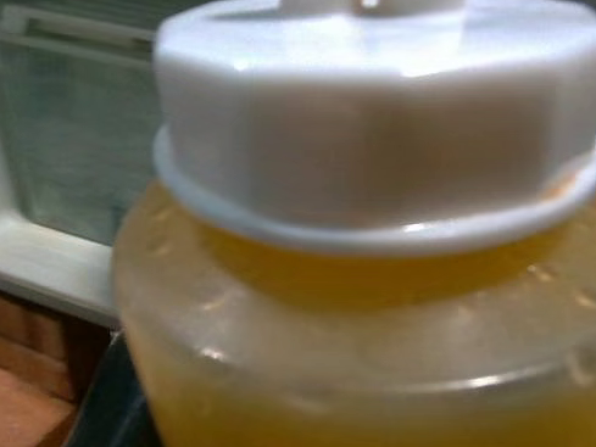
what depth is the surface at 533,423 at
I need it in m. 0.059 meters
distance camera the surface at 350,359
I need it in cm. 6.3 centimeters
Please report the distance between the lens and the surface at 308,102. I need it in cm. 11.3 centimeters
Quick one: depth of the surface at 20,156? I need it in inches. 20.4 inches
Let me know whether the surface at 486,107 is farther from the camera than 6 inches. No
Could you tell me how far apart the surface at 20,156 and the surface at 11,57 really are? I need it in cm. 10.4 centimeters
